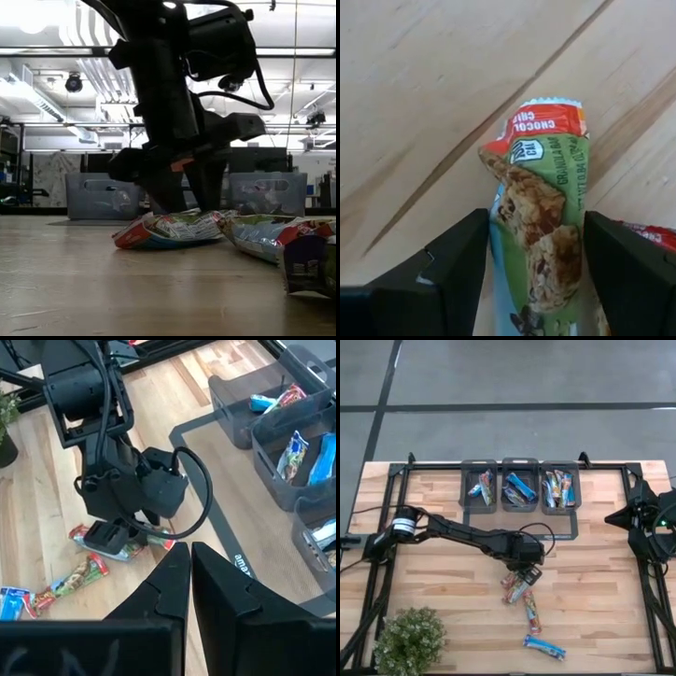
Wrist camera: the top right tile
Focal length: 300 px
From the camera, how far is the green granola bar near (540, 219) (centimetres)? ~9.1 centimetres
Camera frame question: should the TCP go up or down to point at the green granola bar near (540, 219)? Up
